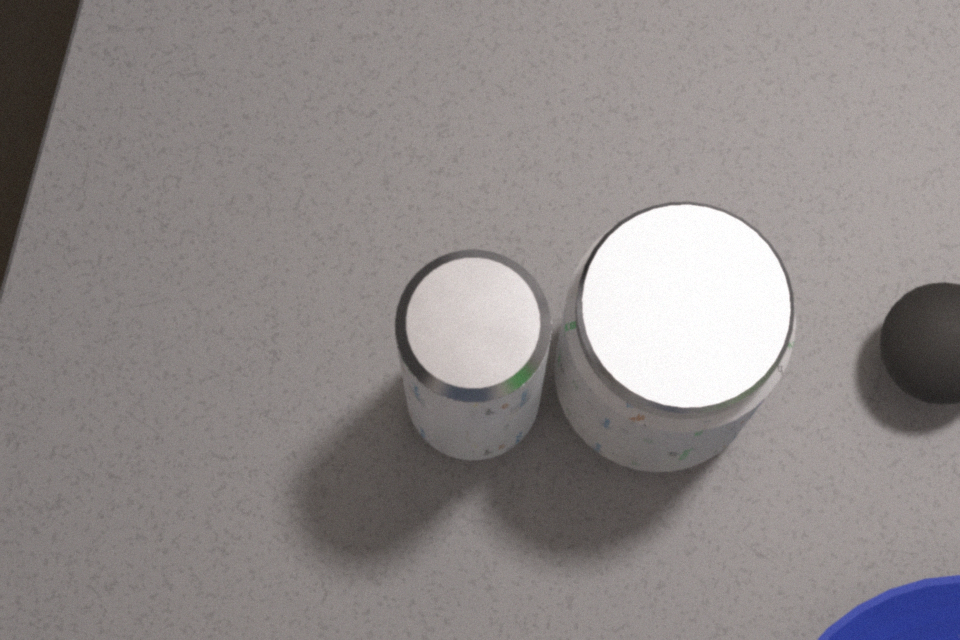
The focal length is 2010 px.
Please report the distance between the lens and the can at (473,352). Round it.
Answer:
26 inches from the camera.
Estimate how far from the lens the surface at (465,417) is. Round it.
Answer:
About 28 inches.
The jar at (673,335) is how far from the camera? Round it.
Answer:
Depth: 27 inches.
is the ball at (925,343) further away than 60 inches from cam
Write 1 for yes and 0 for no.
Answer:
0
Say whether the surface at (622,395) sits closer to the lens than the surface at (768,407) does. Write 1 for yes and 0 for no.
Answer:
1
